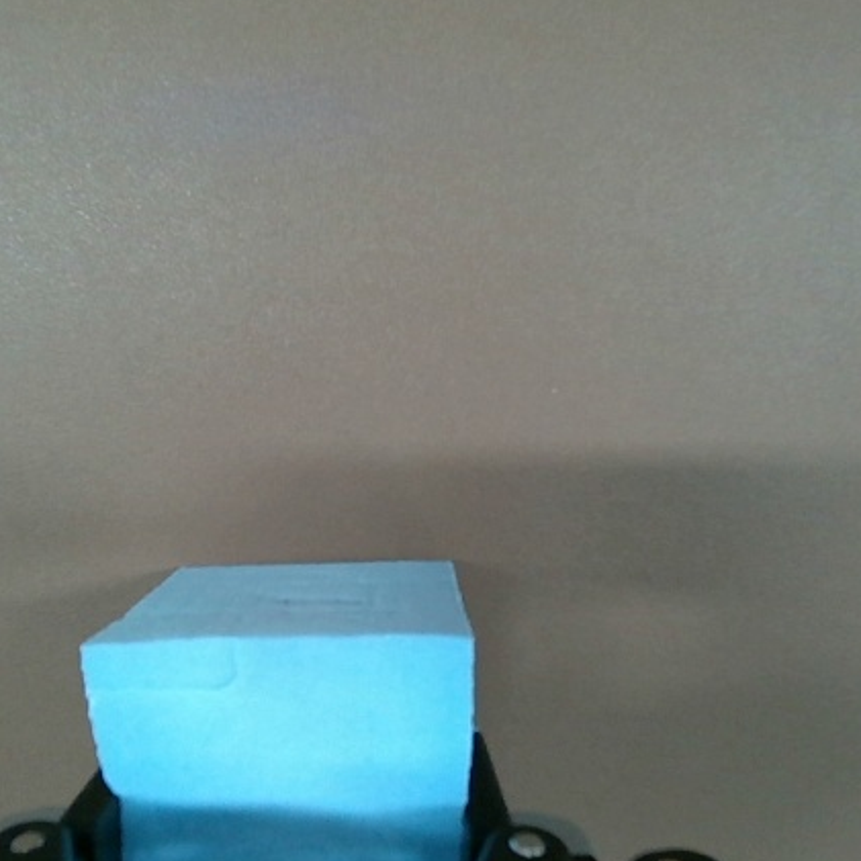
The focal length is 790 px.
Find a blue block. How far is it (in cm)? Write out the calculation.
Pixel: (281, 708)
Endpoints: (103, 765), (469, 765)
Size in the image = 469 - 103 = 366 px
True size ≈ 5.8 cm
Depth = focal length × true size / size in the image = 790 × 5.8 / 366 = 12.5 cm
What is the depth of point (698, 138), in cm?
16.8
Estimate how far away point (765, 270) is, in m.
0.173
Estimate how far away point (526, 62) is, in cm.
16.5
